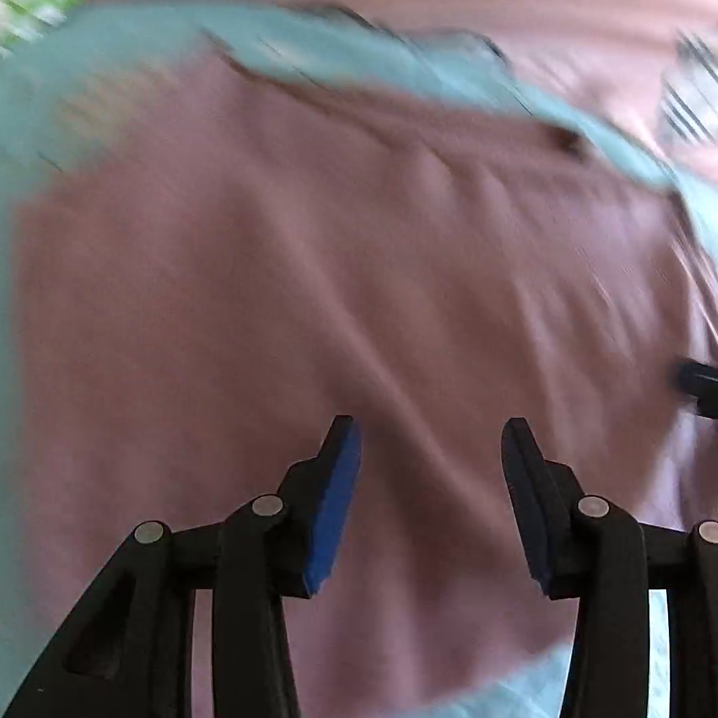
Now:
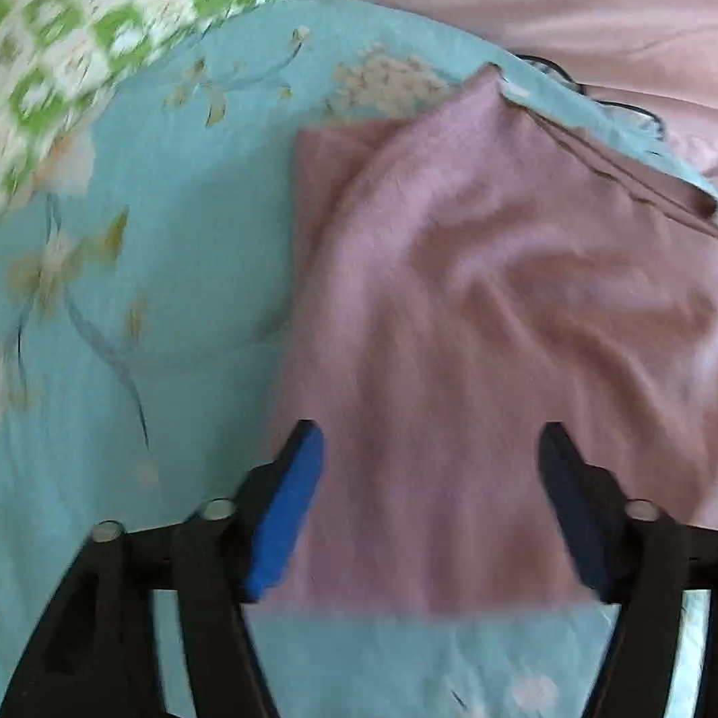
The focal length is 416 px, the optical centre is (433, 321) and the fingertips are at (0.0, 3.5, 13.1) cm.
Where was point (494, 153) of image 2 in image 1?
[235, 153]
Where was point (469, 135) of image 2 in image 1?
[197, 137]
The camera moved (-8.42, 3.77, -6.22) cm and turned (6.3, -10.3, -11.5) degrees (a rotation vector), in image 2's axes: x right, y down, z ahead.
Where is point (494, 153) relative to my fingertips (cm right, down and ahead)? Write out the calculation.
In image 1: (235, 153)
Lens distortion: too large to triangulate
Depth ~ 23.8 cm
Right of the camera ~ 3.8 cm
Down from the camera ~ -10.3 cm
From the fingertips = (right, down, depth) - fingertips = (3.8, -10.3, 23.8) - (0.0, 3.5, 13.1) = (3.8, -13.8, 10.7) cm
If I closed now, would that point be between the fingertips? no
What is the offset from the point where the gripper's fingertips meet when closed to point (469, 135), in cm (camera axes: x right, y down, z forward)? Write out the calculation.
In image 1: (197, 137)
Lens distortion: too large to triangulate
Depth ~ 23.4 cm
Right of the camera ~ 2.2 cm
Down from the camera ~ -11.3 cm
From the fingertips = (right, down, depth) - fingertips = (2.2, -11.3, 23.4) - (0.0, 3.5, 13.1) = (2.2, -14.8, 10.3) cm
If I closed now, would that point be between the fingertips? no
